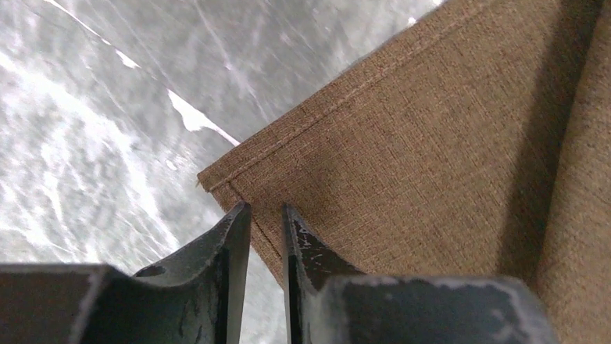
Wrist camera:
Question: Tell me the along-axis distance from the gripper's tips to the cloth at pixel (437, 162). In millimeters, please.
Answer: 6 millimetres.

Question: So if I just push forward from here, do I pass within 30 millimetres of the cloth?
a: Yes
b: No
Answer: b

